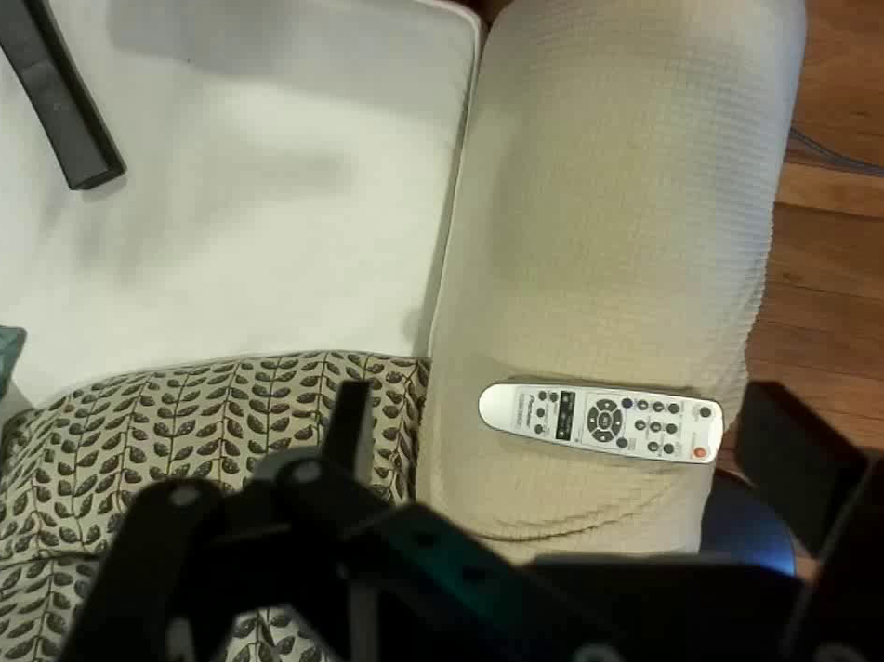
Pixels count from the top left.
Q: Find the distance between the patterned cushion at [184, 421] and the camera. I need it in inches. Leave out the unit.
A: 24.2
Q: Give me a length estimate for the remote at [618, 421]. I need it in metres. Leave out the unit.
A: 0.166
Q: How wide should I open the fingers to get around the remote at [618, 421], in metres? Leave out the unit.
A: 0.045
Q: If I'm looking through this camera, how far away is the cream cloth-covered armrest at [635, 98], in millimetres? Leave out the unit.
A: 475
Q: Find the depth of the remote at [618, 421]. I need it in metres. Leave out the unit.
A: 0.470
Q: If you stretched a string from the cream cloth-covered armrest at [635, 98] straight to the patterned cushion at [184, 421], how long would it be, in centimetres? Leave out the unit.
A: 45.8
